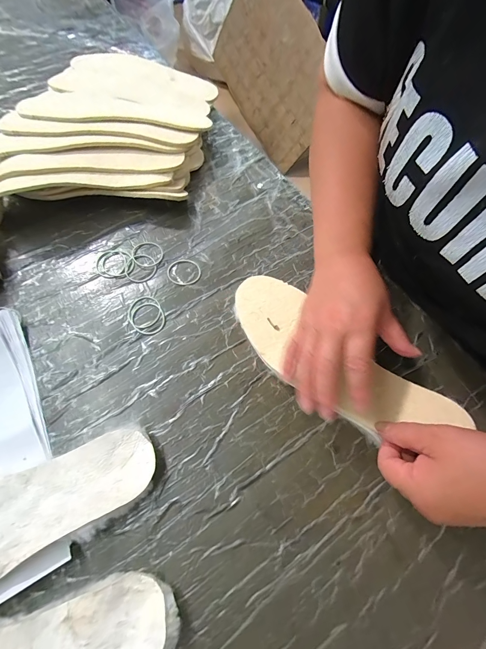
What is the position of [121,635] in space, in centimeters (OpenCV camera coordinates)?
(-9.7, 24.8, 23.9)

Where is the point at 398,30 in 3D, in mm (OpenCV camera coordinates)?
(114, -215, 219)

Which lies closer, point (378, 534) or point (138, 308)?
point (378, 534)

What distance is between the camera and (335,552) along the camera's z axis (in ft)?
0.912

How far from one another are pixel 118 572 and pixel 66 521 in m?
0.064

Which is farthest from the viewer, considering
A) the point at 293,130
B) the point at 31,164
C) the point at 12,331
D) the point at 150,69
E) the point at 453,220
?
the point at 293,130

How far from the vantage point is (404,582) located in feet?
0.883

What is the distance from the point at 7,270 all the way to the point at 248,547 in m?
0.425

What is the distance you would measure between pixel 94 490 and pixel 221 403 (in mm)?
142

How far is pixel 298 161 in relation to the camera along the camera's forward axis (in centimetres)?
153.0

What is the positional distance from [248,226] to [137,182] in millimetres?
161

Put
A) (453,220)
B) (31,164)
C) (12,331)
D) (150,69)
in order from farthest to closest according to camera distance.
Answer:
(150,69) > (31,164) > (12,331) > (453,220)

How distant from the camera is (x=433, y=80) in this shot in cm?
19.4

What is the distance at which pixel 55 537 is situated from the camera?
25.3 centimetres

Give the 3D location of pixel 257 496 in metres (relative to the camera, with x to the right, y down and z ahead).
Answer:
(0.014, 0.169, 0.294)

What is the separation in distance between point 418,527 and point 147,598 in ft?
0.829

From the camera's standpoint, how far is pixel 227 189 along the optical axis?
0.450 meters

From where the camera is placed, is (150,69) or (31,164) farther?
(150,69)

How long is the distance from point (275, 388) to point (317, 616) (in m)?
0.199

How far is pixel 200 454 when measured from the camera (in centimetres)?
30.9

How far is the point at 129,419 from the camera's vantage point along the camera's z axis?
0.319m

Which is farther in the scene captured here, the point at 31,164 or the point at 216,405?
the point at 31,164

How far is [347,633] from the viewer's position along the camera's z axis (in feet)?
0.831
